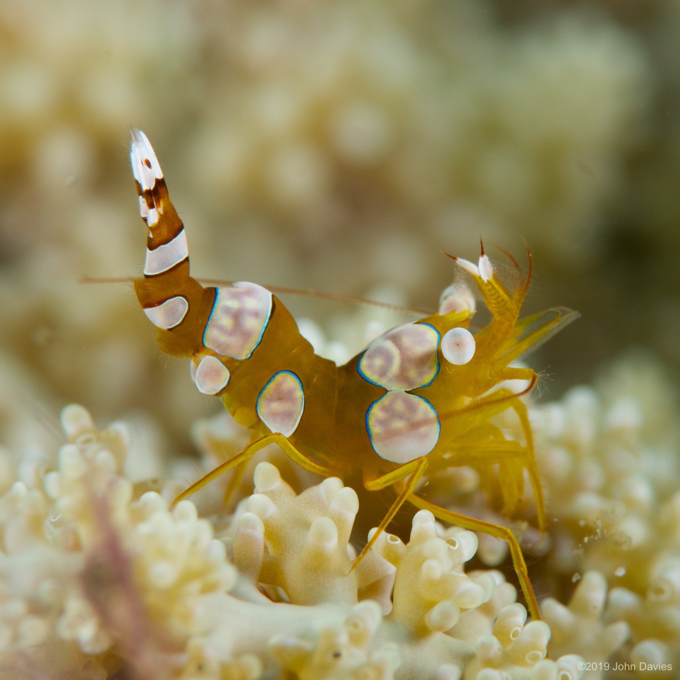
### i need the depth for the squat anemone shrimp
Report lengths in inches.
1.2 inches.

